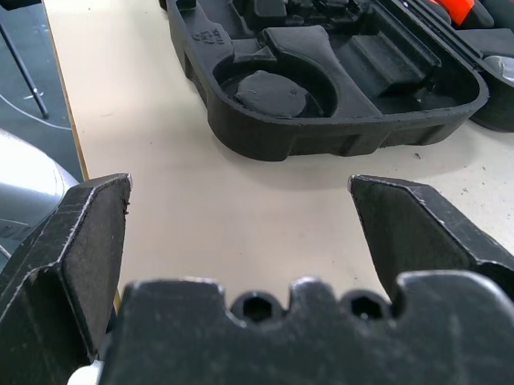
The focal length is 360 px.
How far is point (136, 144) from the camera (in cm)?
16.1
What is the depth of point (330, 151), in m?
0.159
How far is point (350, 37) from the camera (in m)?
0.232
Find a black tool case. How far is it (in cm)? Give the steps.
Pixel: (309, 56)
Opposite edges: (179, 59), (480, 59)
Size in pixels = 480 - 179 = 301 px
Physical size: about 16.1 cm
Depth = focal length * physical size / size in pixels = 360 * 16.1 / 301 = 19.3 cm
